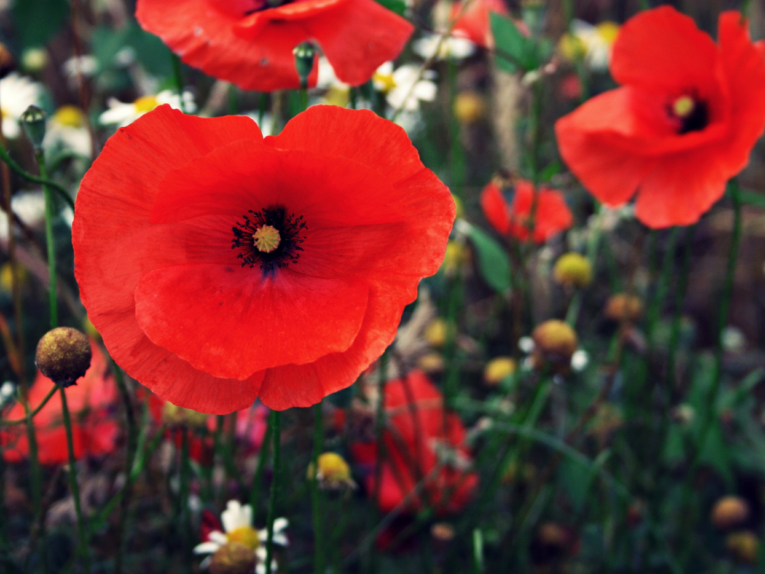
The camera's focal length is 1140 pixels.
<question>Let me know whether the red poppy petal at (x=215, y=35) is farther from the camera than 48cm. Write 1 for yes and 0 for no.</question>
<answer>0</answer>
<question>Now find how far the red poppy petal at (x=215, y=35) is from the dark center of poppy at (x=268, y=239). Use centimeters. Tell me briefly.</question>
<answer>Straight line: 4.3cm.</answer>
<question>How far away from the viewer does the green leaf at (x=490, y=260) sit (centimeters)? Tell me briefly.</question>
<answer>25.5cm, roughly.</answer>
<question>Where along the depth axis is the white daisy flower at (x=144, y=106), counting from the camera (centimeters)? Tell me briefly.</question>
<answer>About 31.5cm.</answer>
<question>How far is the green leaf at (x=490, y=260) located from the white daisy flower at (x=144, y=106) (centimeters)? Tell me briefly.</question>
<answer>~11.6cm</answer>
<question>Range to the dark center of poppy at (x=268, y=239) (centimeters)? Tell me briefly.</question>
<answer>21.9cm or so.</answer>
<question>In terms of distance from the camera, by what margin does point (x=637, y=66) exceed point (x=348, y=362) (centimeters)? Tell me briefly.</question>
<answer>About 7.4cm.</answer>
